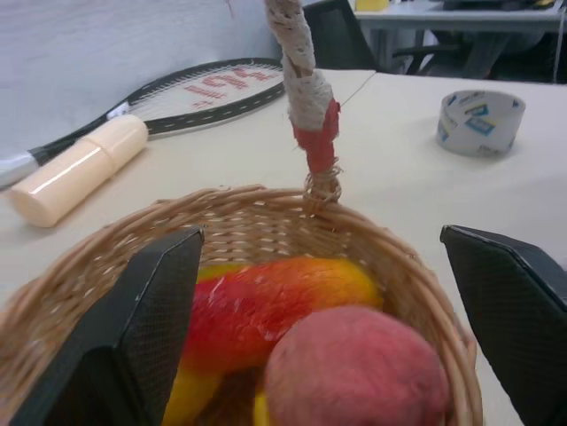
**How far into the scene is the spot at (219, 387), counting from the camera? Give it in mm. Answer in JSON.**
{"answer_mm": 174}

**Locate a mango and estimate the distance from the camera (mm). Answer in JSON.**
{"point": [267, 306], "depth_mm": 157}

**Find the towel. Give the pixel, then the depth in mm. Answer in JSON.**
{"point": null, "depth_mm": null}

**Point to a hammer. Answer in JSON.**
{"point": null}

